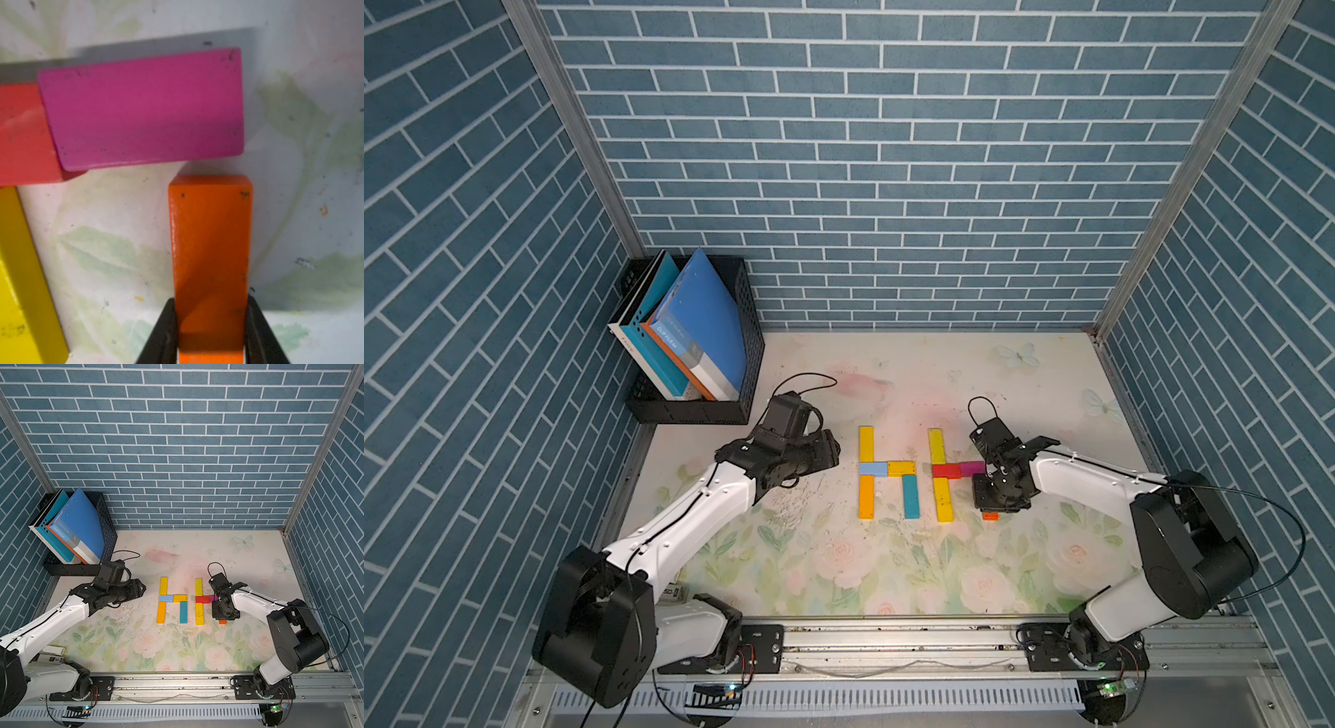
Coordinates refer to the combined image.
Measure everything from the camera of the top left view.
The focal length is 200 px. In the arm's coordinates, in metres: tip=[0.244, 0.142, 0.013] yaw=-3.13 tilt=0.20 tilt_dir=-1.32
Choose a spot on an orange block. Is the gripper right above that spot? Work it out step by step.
Orange block: at (210, 240)
Going straight down, the gripper lands at: (204, 303)
Offset right in the image ≈ 0.002 m
Offset up in the image ≈ 0.040 m
Image right, in the arm's axes = (cos(yaw), sin(yaw)) = (cos(-3.13), sin(-3.13)) = (-1.000, -0.012)
Image up, in the arm's axes = (-sin(yaw), cos(yaw)) = (0.012, -1.000)
Move = offset right × image right + offset up × image up = 0.002 × (-1.000, -0.012) + 0.040 × (0.012, -1.000) = (-0.002, -0.040) m
New position = tip + move = (0.244, 0.142) + (-0.002, -0.040) = (0.242, 0.102) m
Length of the move = √((-0.002)² + (-0.040)²) = 0.040 m
Lined up (within 0.02 m)? 0.040 ≥ 0.02, so no
